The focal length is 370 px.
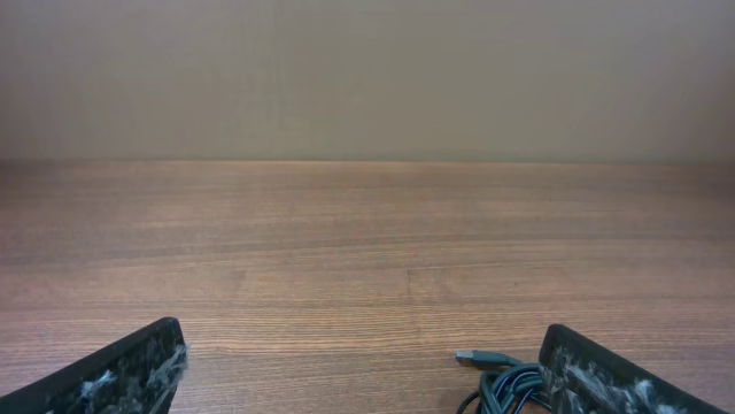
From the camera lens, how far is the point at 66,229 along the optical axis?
0.425 m

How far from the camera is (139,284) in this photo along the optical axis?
1.161 feet

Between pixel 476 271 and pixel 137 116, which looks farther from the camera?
pixel 137 116

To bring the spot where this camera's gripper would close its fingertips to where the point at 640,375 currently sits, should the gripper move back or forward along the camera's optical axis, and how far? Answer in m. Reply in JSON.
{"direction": "back", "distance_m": 0.028}

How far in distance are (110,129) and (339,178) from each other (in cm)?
36.9

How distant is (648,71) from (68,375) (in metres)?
0.766

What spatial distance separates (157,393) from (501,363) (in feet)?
0.876

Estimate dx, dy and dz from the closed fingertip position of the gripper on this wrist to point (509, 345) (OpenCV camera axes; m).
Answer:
(0.118, 0.080, 0.213)

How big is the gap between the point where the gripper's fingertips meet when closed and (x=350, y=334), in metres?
0.229

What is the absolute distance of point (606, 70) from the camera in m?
0.584

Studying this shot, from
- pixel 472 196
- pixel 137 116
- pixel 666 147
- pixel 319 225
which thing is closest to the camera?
pixel 319 225

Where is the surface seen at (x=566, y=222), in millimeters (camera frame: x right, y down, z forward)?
(258, 19, 481)

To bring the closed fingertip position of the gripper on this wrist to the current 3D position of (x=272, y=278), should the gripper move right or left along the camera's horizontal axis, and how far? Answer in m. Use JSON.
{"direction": "left", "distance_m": 0.093}

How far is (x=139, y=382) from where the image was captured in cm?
7.8

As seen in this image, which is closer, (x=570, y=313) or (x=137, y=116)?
(x=570, y=313)

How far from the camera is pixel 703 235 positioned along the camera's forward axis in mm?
466

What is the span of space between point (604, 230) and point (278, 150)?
1.600 ft

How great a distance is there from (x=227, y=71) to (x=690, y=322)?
62.7 centimetres

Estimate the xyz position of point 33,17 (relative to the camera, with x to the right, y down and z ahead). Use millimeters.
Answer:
(-449, -256, 497)

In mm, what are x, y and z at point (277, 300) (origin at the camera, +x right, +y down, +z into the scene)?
(-84, 85, 342)

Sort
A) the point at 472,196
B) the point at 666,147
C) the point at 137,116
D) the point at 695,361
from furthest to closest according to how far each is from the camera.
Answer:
the point at 666,147 → the point at 137,116 → the point at 472,196 → the point at 695,361

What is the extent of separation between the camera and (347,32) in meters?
0.534

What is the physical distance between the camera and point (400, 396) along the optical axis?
266 millimetres

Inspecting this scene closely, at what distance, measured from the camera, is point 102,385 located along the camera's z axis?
0.066m

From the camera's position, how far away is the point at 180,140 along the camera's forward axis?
59.7 cm

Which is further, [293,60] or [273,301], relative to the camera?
[293,60]

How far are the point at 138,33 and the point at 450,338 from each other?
1.852 ft
